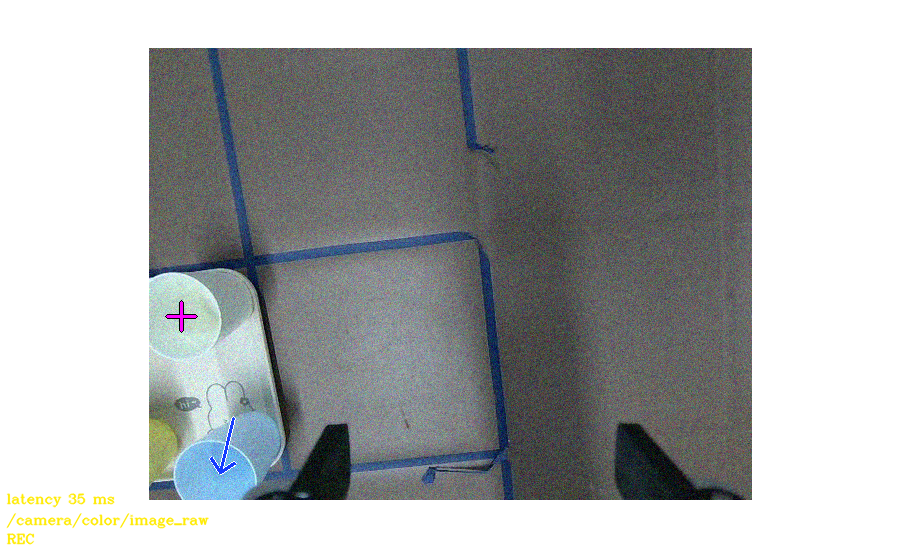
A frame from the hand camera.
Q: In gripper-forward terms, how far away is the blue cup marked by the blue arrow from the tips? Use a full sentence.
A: Depth-wise, along the approach, the blue cup marked by the blue arrow lies in front of the fingers by 0.265 m.
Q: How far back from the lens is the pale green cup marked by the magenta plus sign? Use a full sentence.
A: From where the picture was taken, the pale green cup marked by the magenta plus sign is about 0.456 m away.
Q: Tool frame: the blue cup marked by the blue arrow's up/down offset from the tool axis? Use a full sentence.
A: In the wrist camera image, the vertical offset of the blue cup marked by the blue arrow from the gripper's pointing line is 0.175 m down.
